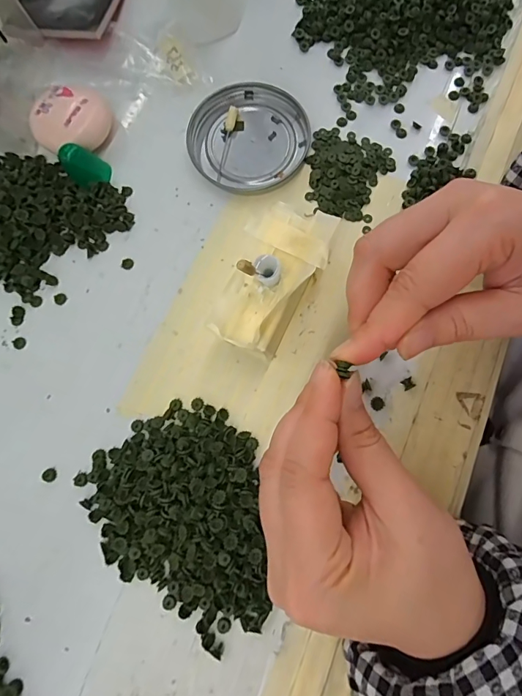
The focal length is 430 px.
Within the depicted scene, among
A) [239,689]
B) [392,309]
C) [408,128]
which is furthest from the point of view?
[408,128]

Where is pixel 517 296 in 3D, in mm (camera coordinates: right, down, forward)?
(104, -22, 157)

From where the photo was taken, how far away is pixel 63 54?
297mm

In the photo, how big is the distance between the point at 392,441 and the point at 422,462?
0.020m

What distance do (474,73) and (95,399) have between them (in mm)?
329

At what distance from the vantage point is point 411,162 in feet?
0.852

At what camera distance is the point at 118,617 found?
25.2cm

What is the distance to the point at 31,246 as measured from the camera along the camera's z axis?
0.932 feet

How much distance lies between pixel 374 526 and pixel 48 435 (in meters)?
0.197

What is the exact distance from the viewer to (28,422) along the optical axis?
278 mm

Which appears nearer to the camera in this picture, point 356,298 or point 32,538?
point 356,298

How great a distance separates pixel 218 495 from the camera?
0.240 metres

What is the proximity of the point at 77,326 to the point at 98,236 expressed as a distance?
0.058 meters

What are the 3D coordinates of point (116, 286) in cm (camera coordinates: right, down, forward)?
(-8.7, -4.1, 28.1)

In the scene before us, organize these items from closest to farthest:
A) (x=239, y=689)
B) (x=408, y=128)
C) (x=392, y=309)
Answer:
(x=392, y=309), (x=239, y=689), (x=408, y=128)

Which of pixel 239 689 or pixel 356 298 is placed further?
pixel 239 689

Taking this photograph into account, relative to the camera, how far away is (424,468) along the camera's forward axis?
9.36 inches

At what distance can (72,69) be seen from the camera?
29.6cm

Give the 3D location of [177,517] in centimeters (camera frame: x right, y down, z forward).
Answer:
(-4.0, 8.5, 24.0)

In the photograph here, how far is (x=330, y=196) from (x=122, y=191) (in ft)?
0.446

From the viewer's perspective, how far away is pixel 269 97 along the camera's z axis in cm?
28.1

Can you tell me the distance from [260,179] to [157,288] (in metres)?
0.097
